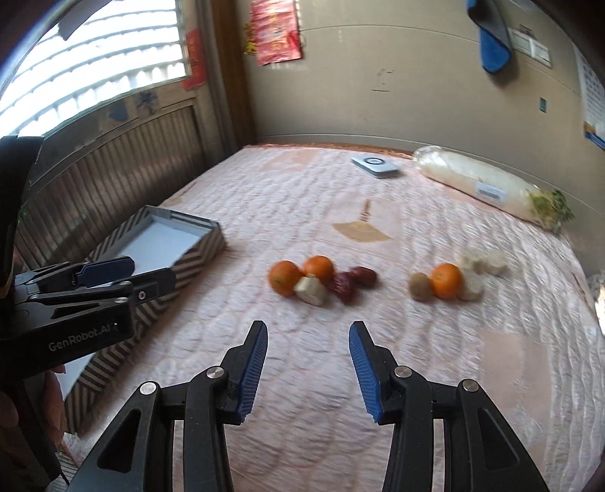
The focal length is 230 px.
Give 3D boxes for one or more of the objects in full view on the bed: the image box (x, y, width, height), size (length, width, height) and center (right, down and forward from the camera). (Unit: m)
orange fruit: [431, 263, 33, 36], [0.030, 0.027, 0.030], [0.135, 0.034, 0.190] m
brown round nut: [408, 272, 26, 30], [0.022, 0.020, 0.019], [0.110, 0.039, 0.196] m
white garlic clove: [294, 276, 33, 30], [0.028, 0.015, 0.025], [0.008, 0.042, 0.204] m
orange fruit: [268, 261, 34, 36], [0.027, 0.025, 0.027], [-0.016, 0.034, 0.217] m
dried red date: [329, 272, 26, 32], [0.024, 0.021, 0.017], [0.036, 0.040, 0.209] m
orange fruit: [302, 256, 33, 30], [0.026, 0.025, 0.024], [0.017, 0.028, 0.221] m

